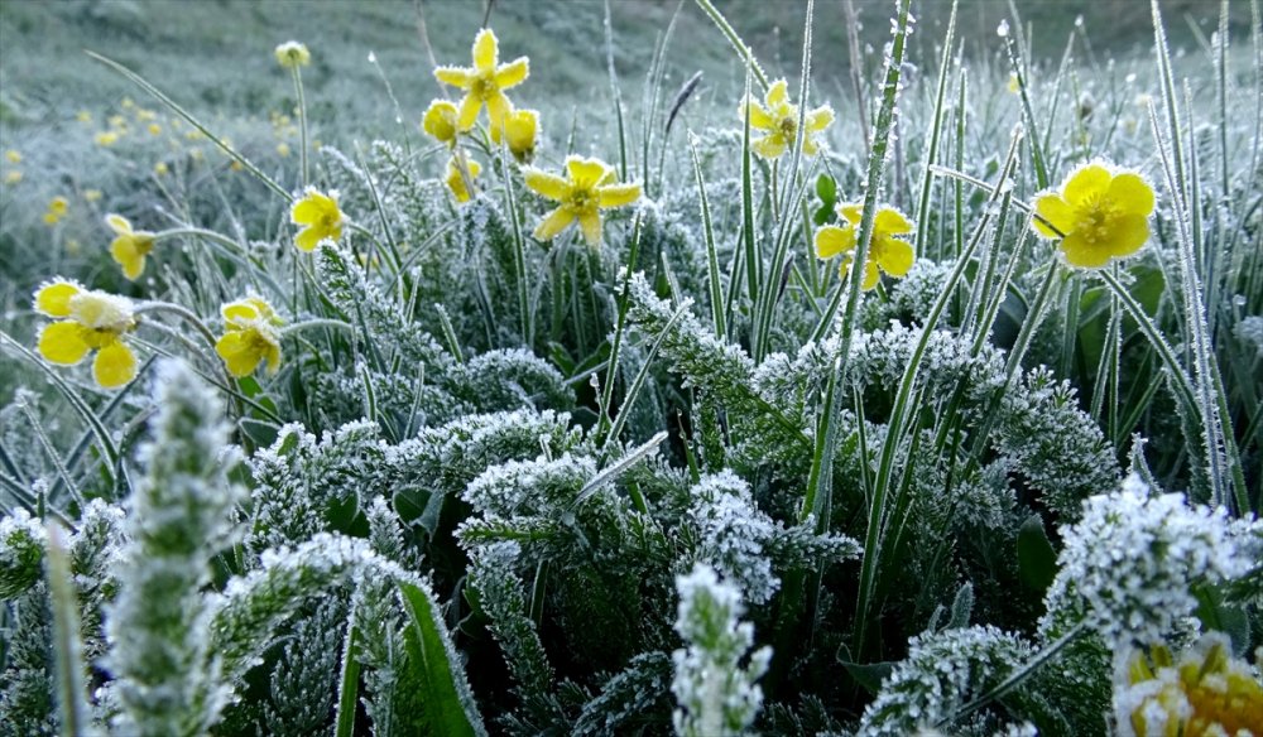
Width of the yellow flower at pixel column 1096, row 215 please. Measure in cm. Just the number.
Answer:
2.3
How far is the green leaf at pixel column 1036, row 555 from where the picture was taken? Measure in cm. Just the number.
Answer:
22.2
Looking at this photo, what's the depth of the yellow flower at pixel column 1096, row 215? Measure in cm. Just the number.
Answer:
22.4
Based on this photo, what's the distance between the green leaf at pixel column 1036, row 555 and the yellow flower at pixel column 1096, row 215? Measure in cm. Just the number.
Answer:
6.7
